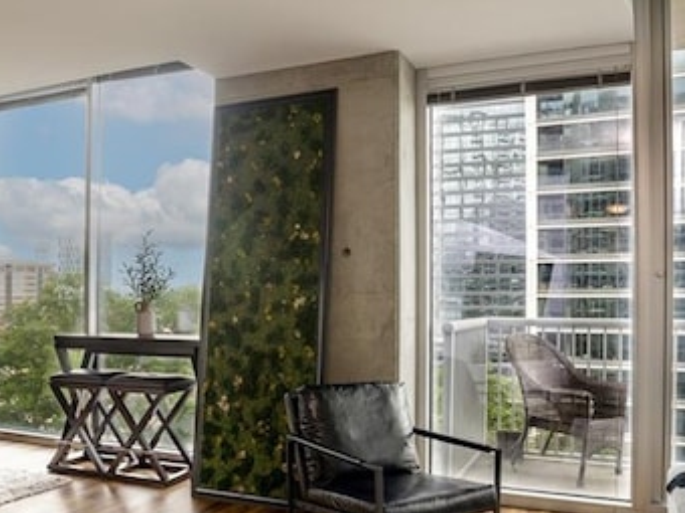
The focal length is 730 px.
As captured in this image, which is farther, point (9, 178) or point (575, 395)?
point (9, 178)

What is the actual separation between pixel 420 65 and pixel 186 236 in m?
1.97

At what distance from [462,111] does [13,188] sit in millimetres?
3654

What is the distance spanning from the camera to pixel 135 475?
4.67 meters

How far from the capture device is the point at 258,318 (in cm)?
431

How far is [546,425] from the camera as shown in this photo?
4.21m

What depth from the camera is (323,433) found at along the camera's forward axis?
11.2ft

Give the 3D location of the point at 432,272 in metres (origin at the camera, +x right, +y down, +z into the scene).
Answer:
(0.53, 0.10, 4.45)

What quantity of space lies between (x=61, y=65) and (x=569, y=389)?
355cm

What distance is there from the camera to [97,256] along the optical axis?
543 centimetres

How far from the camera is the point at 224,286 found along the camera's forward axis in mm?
4419

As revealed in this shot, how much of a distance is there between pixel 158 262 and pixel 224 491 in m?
1.75

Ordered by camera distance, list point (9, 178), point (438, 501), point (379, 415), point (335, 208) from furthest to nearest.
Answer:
point (9, 178)
point (335, 208)
point (379, 415)
point (438, 501)

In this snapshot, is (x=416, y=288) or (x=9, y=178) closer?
(x=416, y=288)

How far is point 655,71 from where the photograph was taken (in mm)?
4069

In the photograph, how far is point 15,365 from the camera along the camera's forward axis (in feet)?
18.7

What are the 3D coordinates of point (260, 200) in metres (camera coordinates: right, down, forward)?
(-0.50, -0.34, 4.39)

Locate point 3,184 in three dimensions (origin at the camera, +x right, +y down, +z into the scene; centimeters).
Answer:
(-280, -60, 583)

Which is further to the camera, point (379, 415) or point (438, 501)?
point (379, 415)

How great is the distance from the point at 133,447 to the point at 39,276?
169 cm

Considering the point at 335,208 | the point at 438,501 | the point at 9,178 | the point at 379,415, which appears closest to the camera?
the point at 438,501

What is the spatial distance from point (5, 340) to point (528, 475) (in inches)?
163

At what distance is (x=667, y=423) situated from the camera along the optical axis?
3.97 meters
